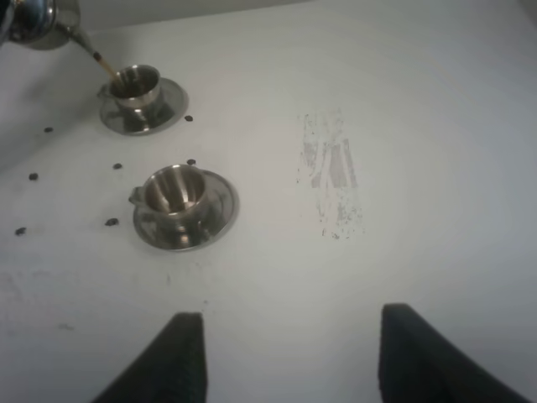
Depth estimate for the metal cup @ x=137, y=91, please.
It's roughly 22 inches from the lens.
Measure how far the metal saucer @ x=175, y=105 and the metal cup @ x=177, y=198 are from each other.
Just about 6 inches.
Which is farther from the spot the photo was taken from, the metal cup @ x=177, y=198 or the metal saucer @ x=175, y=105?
I'd go with the metal saucer.
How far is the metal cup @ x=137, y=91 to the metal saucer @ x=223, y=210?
They're about 7 inches apart.
